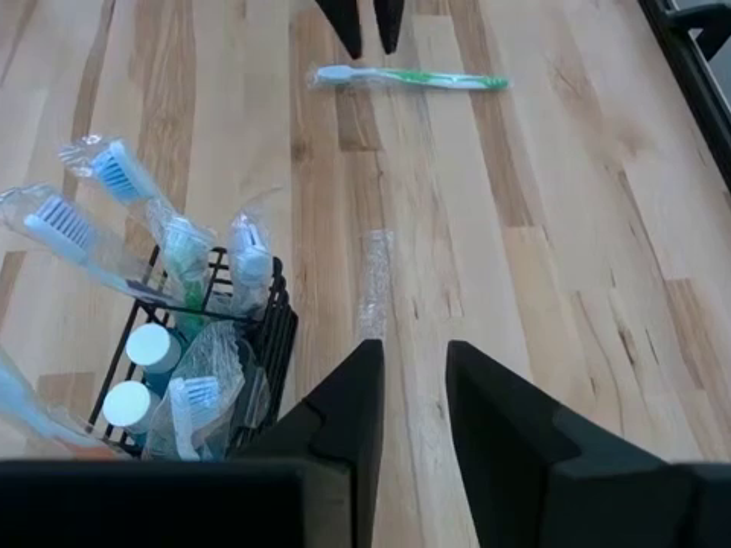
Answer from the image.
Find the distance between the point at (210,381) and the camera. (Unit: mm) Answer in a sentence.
Measured from the camera, the point at (210,381) is 169 mm away.
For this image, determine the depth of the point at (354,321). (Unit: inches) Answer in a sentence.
The distance from the camera to the point at (354,321) is 14.8 in.
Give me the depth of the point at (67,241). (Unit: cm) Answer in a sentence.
From the lens, the point at (67,241) is about 20.8 cm away.
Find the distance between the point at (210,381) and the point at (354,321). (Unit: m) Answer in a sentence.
In the real scene, the point at (210,381) and the point at (354,321) are separated by 0.212 m, point to point.
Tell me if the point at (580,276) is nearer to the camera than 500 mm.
Yep
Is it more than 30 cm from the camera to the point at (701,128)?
Yep
